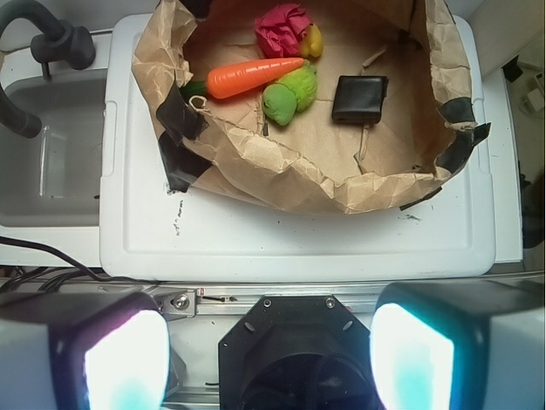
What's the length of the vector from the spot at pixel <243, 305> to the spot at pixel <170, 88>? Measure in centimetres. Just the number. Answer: 20.3
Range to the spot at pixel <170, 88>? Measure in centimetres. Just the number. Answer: 19.2
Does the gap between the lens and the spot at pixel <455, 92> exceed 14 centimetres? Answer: yes
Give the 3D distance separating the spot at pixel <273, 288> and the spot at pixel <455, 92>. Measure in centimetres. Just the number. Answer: 22.2
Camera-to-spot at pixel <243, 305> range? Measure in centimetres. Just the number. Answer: 27.8
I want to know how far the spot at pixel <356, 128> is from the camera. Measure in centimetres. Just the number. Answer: 28.1
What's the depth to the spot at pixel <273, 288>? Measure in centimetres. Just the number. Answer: 27.7
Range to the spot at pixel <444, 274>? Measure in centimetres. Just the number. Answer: 27.5
